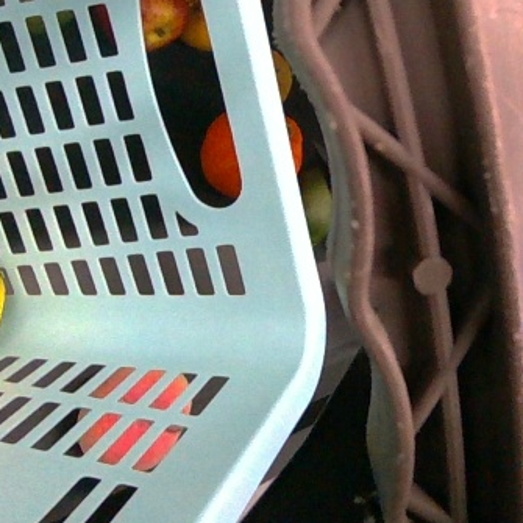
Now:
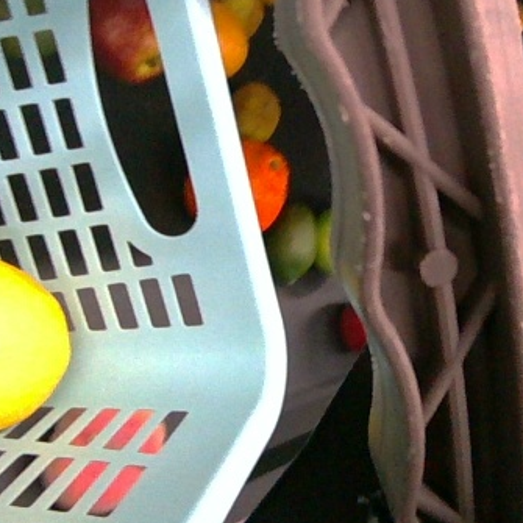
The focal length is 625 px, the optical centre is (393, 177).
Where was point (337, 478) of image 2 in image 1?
on the gripper
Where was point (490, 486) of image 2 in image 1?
on the gripper
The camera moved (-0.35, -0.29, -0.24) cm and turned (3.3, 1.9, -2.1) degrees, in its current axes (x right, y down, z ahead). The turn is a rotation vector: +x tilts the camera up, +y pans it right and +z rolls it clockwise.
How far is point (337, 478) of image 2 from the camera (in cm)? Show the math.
Same point in image 1: it moves with the camera, so can't triangulate
Depth by eye ≈ 6.4 cm
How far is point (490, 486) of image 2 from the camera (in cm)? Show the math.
Same point in image 1: it moves with the camera, so can't triangulate
Depth by eye ≈ 6.8 cm
